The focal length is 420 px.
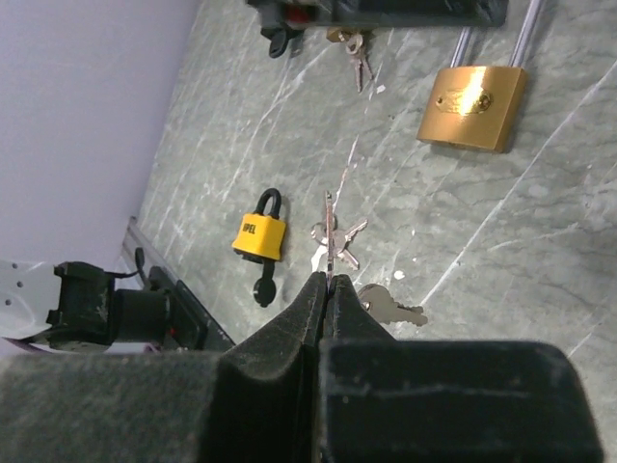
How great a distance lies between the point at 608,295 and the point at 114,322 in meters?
0.468

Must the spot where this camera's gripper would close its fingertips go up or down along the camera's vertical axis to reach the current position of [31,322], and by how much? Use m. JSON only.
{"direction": "down", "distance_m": 0.067}

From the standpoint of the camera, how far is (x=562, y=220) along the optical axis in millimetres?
189

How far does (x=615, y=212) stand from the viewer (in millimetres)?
171

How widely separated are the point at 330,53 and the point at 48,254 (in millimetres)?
591

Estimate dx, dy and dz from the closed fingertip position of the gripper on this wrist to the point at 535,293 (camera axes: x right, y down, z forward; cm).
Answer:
(10.2, 1.2, 4.5)

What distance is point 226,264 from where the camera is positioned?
457 mm

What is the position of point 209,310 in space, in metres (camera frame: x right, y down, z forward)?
(-0.107, 0.086, 0.469)

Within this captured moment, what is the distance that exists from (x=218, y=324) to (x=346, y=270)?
0.661 ft

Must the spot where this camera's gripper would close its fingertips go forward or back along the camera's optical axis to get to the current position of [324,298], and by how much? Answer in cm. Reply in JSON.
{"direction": "back", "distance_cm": 3.5}

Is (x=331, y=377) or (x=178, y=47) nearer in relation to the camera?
(x=331, y=377)

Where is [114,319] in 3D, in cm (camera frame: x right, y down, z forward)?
(-21.2, 9.7, 48.1)

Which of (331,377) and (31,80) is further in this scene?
(31,80)

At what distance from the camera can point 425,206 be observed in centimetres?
25.7

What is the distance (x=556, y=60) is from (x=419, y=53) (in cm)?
10.1

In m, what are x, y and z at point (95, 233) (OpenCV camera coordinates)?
(-0.360, 0.004, 0.747)

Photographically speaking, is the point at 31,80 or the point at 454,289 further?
the point at 31,80

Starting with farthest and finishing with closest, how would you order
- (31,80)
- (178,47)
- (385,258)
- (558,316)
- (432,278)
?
(178,47)
(31,80)
(385,258)
(432,278)
(558,316)

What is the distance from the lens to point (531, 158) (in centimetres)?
20.7

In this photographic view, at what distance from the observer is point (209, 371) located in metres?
0.033

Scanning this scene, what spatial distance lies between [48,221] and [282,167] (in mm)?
495

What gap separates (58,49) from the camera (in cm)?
64.4

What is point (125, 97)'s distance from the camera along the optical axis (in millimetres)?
709

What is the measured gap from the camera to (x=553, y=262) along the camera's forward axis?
189 millimetres

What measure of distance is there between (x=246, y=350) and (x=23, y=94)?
71.9 centimetres

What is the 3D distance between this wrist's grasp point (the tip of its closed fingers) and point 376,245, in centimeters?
14.1

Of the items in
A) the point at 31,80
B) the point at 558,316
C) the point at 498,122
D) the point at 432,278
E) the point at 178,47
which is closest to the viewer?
the point at 558,316
